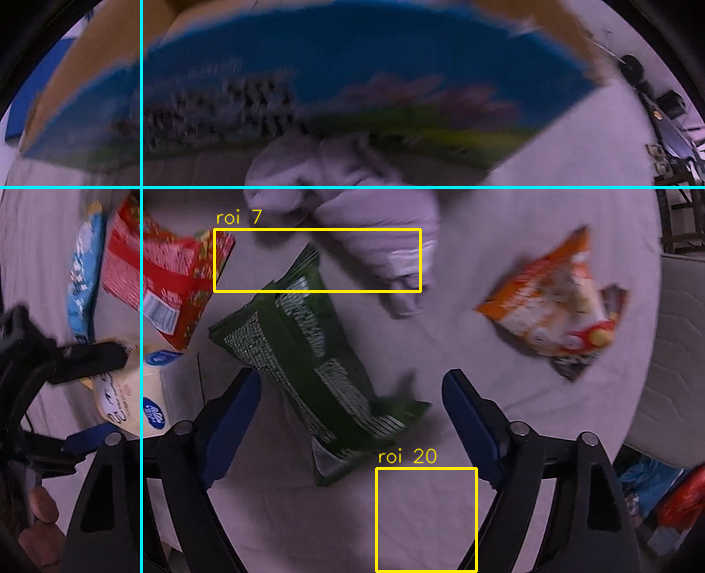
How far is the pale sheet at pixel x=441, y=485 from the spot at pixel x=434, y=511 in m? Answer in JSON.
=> {"value_m": 0.048}
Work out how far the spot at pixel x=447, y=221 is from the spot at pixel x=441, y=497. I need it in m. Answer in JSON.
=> {"value_m": 0.302}
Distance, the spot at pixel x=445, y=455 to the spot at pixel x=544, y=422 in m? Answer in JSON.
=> {"value_m": 0.126}
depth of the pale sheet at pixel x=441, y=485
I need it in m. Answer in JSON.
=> {"value_m": 0.241}
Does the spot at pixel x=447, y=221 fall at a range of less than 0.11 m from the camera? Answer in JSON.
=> {"value": false}
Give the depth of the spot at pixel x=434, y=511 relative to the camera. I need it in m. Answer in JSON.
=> {"value_m": 0.242}
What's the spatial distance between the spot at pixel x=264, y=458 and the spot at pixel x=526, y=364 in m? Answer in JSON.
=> {"value_m": 0.289}
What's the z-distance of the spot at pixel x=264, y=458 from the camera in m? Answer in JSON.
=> {"value_m": 0.241}
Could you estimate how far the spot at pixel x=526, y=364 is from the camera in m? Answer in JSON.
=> {"value_m": 0.230}
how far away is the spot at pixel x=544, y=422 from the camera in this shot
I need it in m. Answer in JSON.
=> {"value_m": 0.230}
